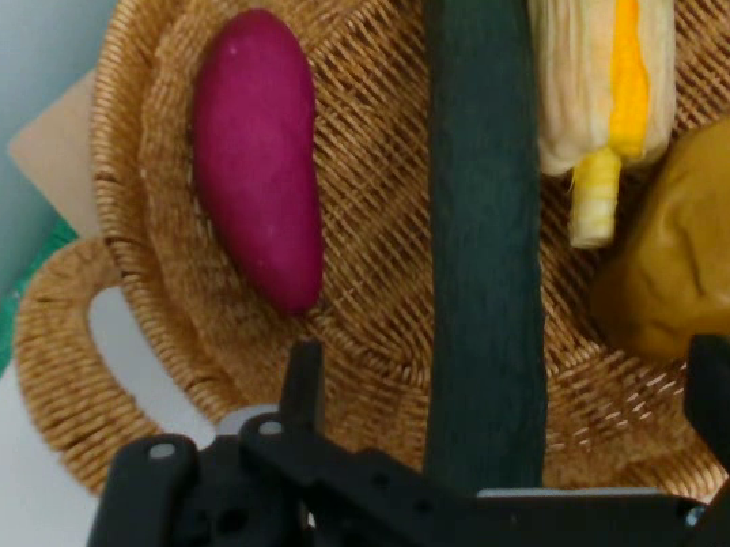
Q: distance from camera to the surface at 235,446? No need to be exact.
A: 6 inches
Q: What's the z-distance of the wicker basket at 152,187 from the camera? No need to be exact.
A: 12 inches
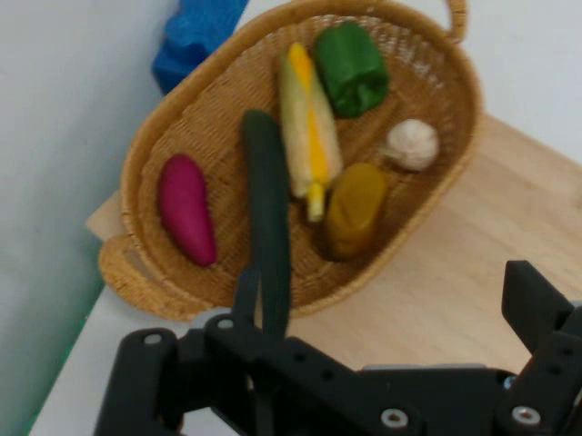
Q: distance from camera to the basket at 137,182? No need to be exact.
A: 20 inches
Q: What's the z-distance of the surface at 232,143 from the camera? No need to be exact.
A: 23 inches
